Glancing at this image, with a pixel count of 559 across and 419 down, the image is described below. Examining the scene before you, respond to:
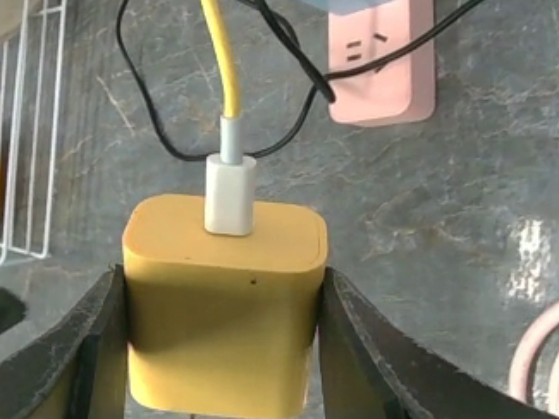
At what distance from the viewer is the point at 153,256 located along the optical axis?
133 mm

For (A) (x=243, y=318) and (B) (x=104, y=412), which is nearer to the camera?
(B) (x=104, y=412)

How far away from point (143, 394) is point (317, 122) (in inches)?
9.26

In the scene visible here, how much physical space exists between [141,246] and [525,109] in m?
0.21

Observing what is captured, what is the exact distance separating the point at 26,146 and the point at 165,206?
1.503ft

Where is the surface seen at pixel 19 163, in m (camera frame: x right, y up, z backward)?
(-0.225, 0.039, -0.568)

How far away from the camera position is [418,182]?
1.057 feet

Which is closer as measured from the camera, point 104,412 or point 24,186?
point 104,412

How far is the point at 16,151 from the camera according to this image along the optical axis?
21.56 inches

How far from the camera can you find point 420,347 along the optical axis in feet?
0.33

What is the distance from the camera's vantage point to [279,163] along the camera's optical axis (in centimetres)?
37.8

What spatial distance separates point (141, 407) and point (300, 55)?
26.1 centimetres

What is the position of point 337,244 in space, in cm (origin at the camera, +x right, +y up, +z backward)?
(3.0, -1.8, -35.0)

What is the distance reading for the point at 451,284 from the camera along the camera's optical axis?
30.9cm

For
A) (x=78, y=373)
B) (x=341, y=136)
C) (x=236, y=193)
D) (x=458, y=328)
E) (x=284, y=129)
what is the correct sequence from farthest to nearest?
(x=284, y=129) > (x=341, y=136) > (x=458, y=328) > (x=236, y=193) > (x=78, y=373)

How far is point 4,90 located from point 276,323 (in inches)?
20.74

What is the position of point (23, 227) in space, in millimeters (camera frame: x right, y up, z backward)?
(-217, -15, -557)

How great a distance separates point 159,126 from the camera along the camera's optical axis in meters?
0.45

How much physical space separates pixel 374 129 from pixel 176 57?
0.16 metres

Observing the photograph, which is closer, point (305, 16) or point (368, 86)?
point (368, 86)

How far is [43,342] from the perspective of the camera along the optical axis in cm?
10.1

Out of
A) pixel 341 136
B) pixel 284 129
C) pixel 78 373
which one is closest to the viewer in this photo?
pixel 78 373

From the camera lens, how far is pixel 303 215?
0.489 ft
